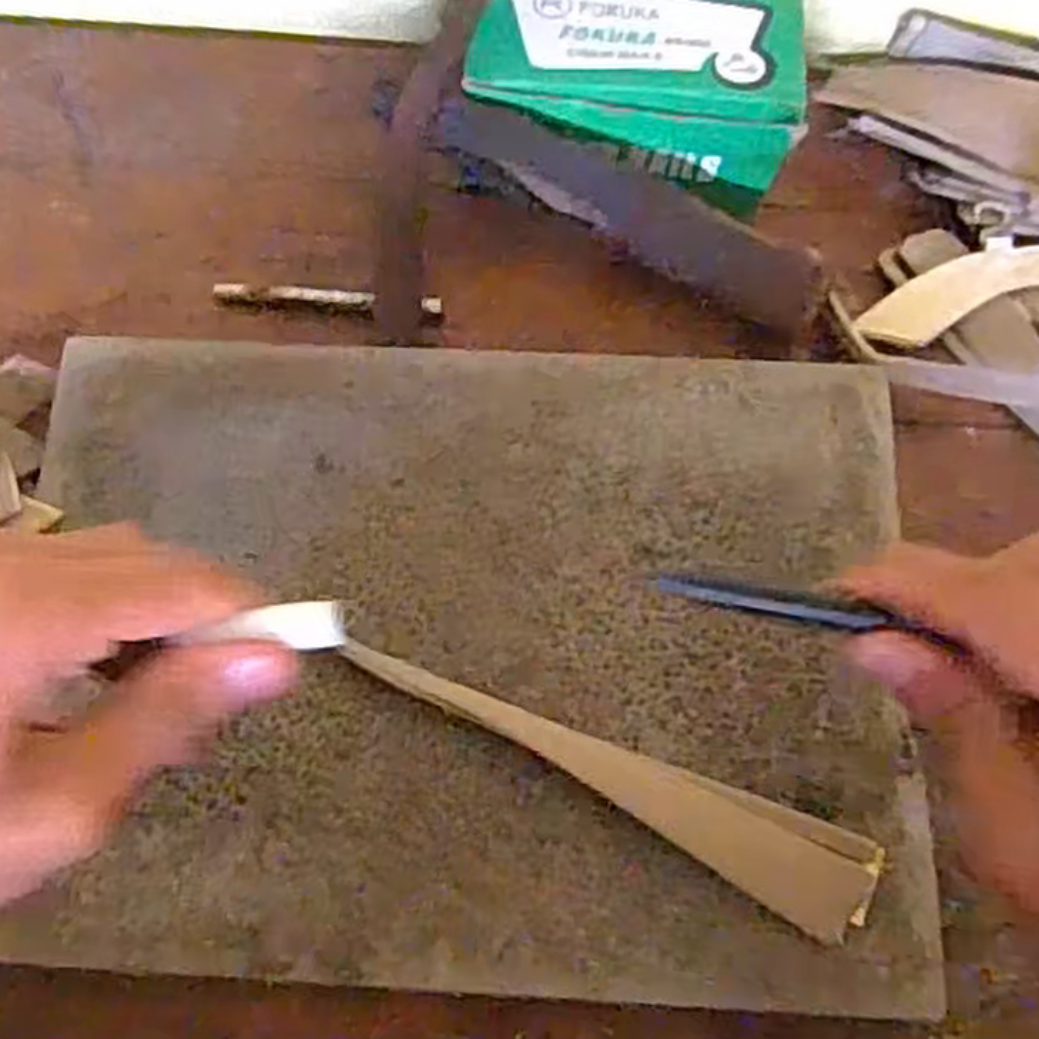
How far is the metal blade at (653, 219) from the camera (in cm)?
37.4
